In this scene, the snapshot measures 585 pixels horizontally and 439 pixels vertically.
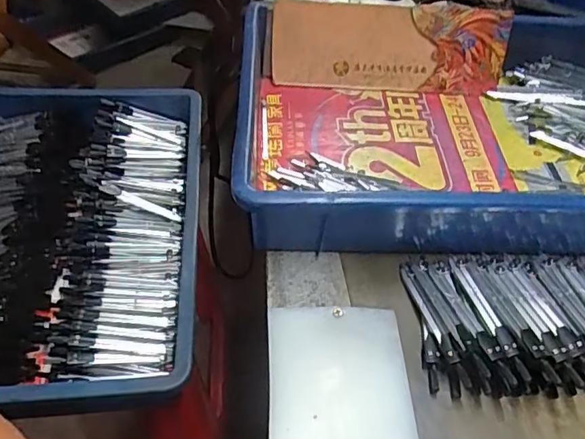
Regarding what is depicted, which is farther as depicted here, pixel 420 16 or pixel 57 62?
pixel 57 62

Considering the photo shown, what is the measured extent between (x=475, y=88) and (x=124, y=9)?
3.759ft

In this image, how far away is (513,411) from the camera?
1.139 ft

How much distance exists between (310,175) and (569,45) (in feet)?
1.060

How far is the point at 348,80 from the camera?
559mm

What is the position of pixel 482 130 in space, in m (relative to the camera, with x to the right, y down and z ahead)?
(0.190, -0.088, 0.525)

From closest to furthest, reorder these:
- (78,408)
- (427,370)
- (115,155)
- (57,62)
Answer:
(427,370) → (78,408) → (115,155) → (57,62)

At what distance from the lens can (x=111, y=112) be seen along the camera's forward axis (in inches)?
26.67

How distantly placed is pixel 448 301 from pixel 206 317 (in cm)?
80.0

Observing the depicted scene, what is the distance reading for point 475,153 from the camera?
1.652 feet

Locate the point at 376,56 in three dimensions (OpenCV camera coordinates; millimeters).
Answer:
(85, -163, 536)

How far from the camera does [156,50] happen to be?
154.9 cm

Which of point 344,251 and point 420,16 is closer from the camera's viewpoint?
point 344,251

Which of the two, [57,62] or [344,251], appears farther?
[57,62]

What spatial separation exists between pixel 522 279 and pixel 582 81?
0.954 ft

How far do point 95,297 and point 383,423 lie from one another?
33.5 cm

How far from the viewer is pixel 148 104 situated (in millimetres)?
698

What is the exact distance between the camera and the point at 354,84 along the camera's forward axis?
56.1 cm

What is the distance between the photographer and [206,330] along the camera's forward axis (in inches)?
43.27

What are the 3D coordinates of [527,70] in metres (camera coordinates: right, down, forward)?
(0.249, -0.157, 0.556)

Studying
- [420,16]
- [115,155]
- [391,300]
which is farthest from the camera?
[115,155]

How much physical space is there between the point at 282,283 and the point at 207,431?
0.486 metres

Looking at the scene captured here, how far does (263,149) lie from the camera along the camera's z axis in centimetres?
50.0
